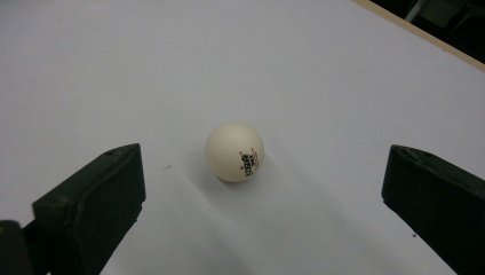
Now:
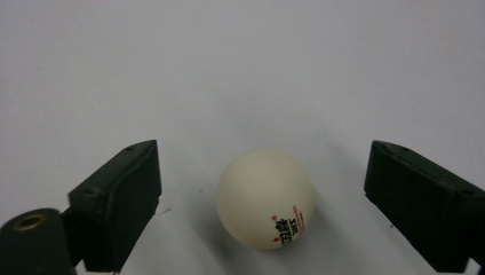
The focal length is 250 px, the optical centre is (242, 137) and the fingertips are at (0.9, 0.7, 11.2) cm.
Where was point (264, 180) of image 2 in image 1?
[234, 134]
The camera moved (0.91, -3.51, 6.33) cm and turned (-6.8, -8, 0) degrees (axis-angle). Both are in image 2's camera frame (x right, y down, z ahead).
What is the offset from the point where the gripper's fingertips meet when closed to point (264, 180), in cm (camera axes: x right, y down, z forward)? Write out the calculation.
Same point in image 1: (234, 134)
Lens distortion: small
Corrected for the turn = (234, 134) rotated by (6.8, 8, 0) degrees = (269, 104)
Parallax in y = 104 - 180 = -76 px
Pixels from centre = 104 - 137 = -33 px
Depth = (focal length * move down - pixels from centre * move ahead) / parallax = (250 * (-3.51) - (-33) * 6.33) / (-76) = (-877.5 - (-208.89)) / (-76) = -668.61 / (-76) = 8.8 cm
Right of the camera = (x - centre x) * depth / focal length = (264 - 242) * 8.8 / 250 = 0.8 cm
Down from the camera = (y - centre y) * depth / focal length = (180 - 137) * 8.8 / 250 = 1.5 cm
Offset = (right, down, depth) - fingertips = (0.8, 1.5, 8.8) - (0.9, 0.7, 11.2) = (-0.1, 0.8, -2.4) cm
Would closing now pinch that exact spot? maybe
